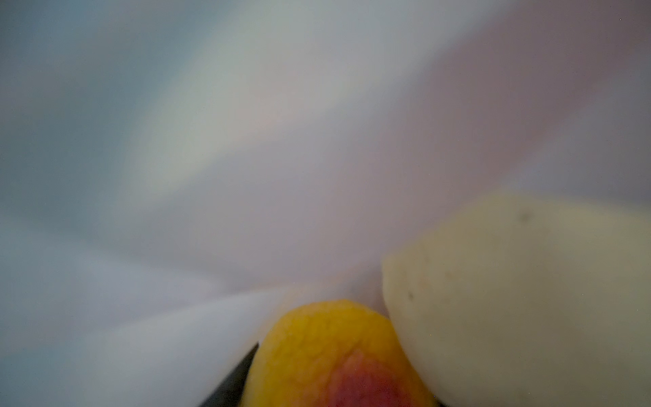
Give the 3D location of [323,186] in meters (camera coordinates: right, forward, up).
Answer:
(-0.004, 0.147, 0.015)

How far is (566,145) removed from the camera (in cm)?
8.3

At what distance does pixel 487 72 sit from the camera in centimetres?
10.3

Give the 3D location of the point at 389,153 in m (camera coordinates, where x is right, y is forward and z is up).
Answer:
(0.032, 0.124, 0.029)

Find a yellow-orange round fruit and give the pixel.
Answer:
(327, 352)

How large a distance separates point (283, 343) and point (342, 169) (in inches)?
3.79

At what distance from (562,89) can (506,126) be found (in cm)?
2.0

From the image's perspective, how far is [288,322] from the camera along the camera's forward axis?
7.6 centimetres

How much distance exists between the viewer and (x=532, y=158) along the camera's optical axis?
0.287 ft

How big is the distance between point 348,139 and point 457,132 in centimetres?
6.1

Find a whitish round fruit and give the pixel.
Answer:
[510,299]

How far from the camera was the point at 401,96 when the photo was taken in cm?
12.7

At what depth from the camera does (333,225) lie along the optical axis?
13.7 centimetres

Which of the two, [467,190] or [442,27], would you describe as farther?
[442,27]

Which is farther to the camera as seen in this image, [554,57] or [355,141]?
[355,141]

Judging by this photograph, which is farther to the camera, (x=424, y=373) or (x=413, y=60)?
(x=413, y=60)

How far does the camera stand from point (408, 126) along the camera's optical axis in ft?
0.40

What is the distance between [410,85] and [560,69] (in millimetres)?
59

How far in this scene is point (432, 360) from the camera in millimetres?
91
